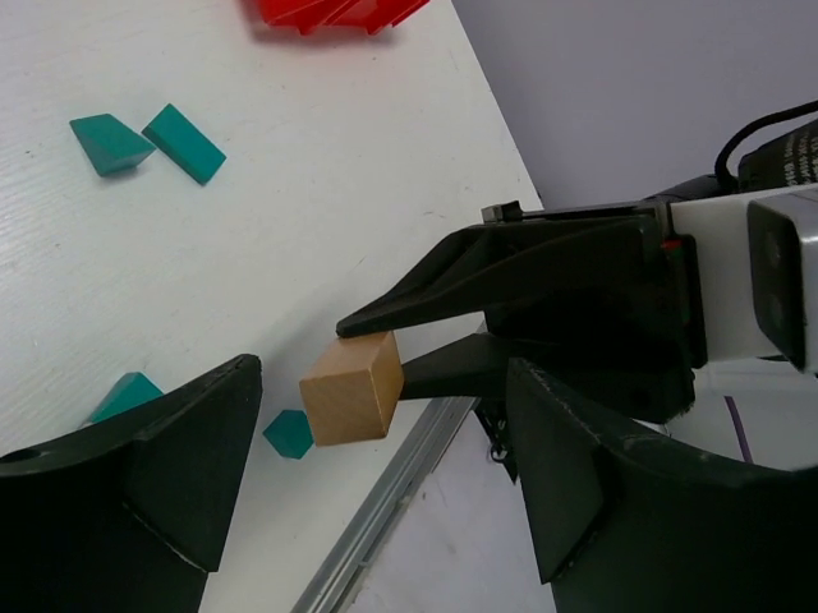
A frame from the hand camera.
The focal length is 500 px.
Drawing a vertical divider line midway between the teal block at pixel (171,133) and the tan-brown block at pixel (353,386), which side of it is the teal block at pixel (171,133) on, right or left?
left
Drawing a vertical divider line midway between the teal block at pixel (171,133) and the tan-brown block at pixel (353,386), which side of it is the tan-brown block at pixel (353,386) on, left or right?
right
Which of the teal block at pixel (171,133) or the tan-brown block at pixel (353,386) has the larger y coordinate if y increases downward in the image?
the tan-brown block
